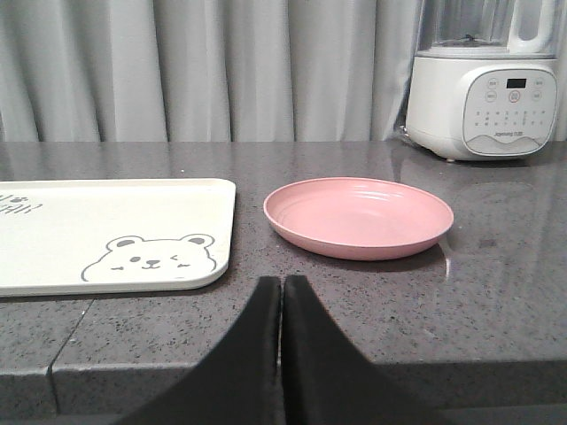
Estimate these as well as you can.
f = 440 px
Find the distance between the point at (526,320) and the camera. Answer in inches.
About 13.1 in
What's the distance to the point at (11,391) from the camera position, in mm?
About 283 mm
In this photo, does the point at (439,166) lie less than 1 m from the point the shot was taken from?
Yes
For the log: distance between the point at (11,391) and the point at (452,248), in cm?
About 38.3 cm
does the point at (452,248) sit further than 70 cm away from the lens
No
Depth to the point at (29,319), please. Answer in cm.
About 32.9 cm
